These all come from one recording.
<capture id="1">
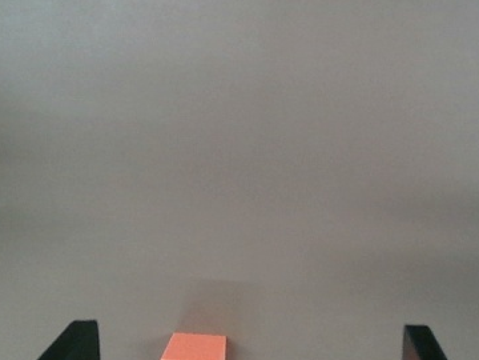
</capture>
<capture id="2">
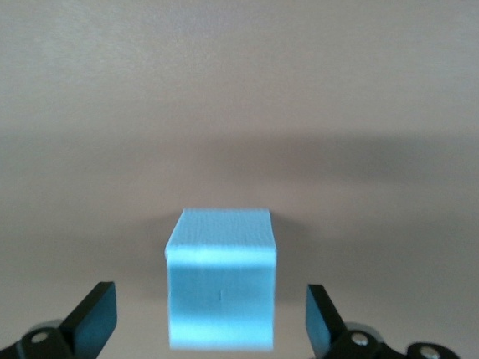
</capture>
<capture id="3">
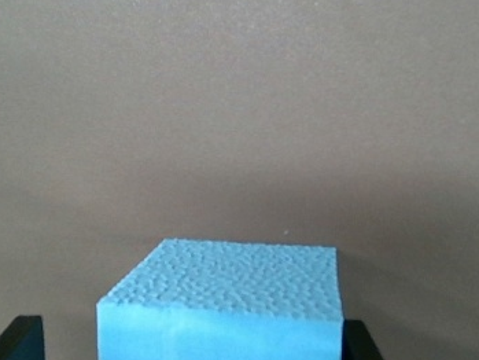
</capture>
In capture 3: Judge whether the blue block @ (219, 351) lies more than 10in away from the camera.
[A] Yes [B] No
[B] No
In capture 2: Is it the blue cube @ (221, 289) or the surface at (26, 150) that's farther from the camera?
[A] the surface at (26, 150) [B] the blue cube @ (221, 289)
[A] the surface at (26, 150)
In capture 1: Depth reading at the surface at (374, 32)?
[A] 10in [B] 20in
[B] 20in
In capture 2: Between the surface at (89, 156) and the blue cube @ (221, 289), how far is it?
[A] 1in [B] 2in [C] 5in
[C] 5in
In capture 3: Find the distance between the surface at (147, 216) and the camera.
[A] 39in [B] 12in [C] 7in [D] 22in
[C] 7in
